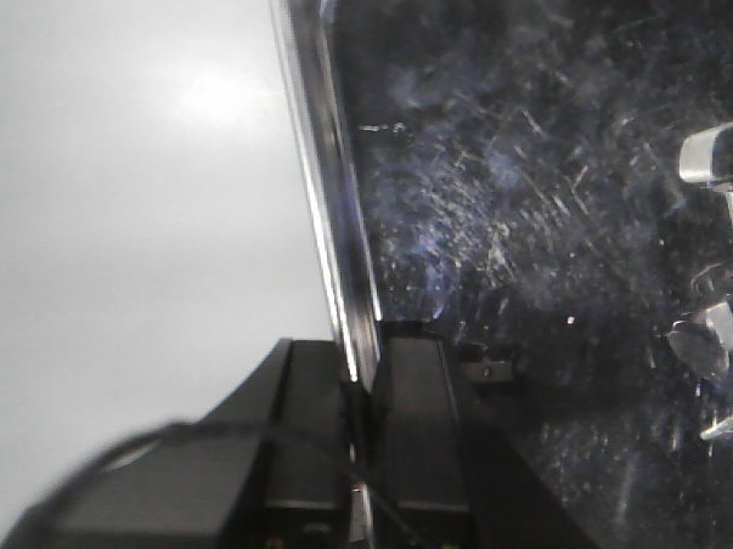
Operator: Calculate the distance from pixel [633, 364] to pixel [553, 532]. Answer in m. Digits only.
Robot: 0.115
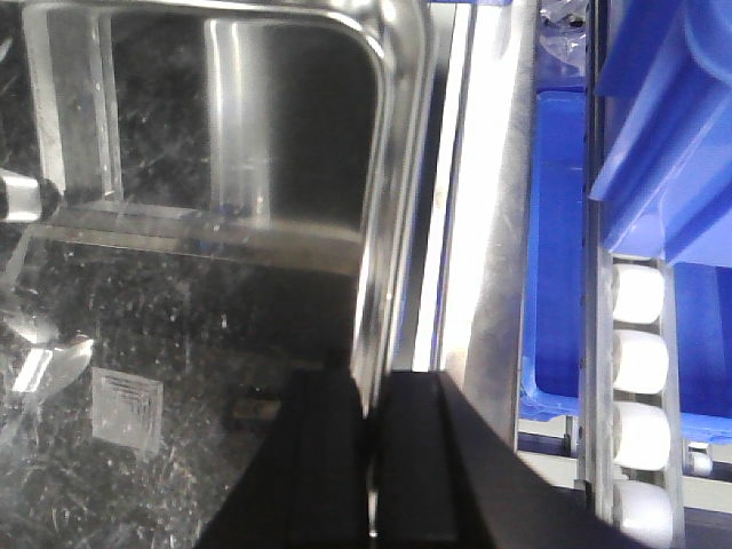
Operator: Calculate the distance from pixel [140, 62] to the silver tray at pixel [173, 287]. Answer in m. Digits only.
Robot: 0.087
